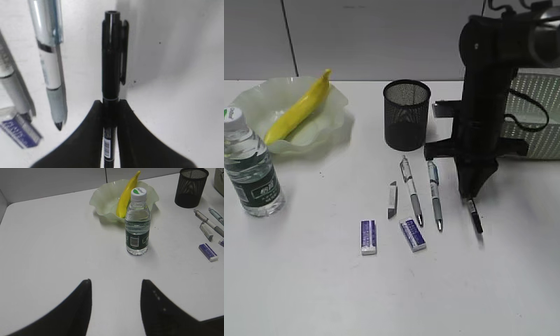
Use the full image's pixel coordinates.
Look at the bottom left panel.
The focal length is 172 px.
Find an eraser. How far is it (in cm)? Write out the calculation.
Position in the image: (208, 252)
Endpoints: (201, 244), (215, 260)
Size in the image = sqrt((215 - 201)^2 + (260 - 244)^2) = 21 px
Real size: about 5.0 cm
Depth = focal length * real size / size in the image = 172 * 5.0 / 21 = 41.0 cm
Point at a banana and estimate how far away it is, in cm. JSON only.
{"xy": [126, 193], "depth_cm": 56.9}
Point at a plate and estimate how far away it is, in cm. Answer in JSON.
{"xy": [102, 199], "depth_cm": 59.4}
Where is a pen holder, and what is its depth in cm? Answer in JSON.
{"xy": [190, 187], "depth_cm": 52.3}
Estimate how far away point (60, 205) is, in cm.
64.2
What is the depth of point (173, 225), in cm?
51.8
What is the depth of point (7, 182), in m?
0.616
